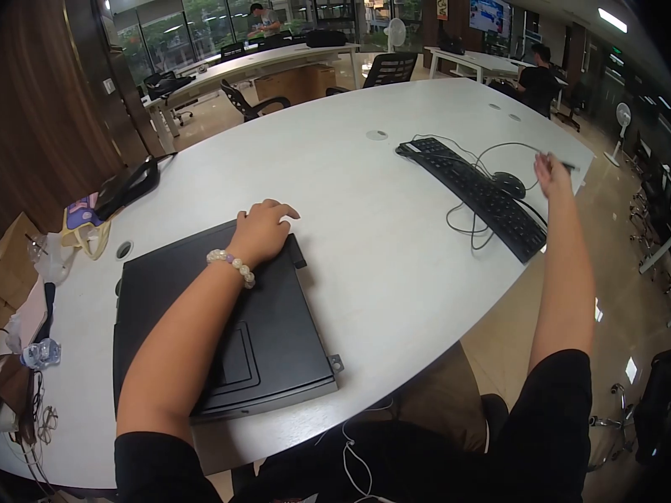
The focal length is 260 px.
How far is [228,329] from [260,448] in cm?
17.9

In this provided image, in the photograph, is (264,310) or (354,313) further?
(354,313)

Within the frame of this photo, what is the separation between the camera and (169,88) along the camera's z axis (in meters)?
1.663

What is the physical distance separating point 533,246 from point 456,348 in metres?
0.330

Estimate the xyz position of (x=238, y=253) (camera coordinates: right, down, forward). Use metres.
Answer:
(-0.115, 0.002, 0.293)

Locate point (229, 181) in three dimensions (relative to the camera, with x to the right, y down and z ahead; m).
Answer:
(-0.278, -0.186, 0.621)

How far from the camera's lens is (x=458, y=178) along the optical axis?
1.758ft

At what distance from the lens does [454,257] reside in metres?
0.438

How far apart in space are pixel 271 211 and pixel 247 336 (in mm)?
176

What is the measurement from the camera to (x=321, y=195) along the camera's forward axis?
0.555 m

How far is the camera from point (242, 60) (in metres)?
1.988

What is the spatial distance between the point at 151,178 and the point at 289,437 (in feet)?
2.650

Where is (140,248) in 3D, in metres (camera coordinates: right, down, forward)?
(-0.475, -0.008, 0.498)

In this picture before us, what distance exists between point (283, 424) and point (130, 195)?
77.4 cm

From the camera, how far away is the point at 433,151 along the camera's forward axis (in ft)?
2.014

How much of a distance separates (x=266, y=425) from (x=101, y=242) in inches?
26.64

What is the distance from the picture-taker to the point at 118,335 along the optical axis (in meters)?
0.274

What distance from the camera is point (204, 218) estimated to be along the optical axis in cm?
55.6

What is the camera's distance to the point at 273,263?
0.338 m
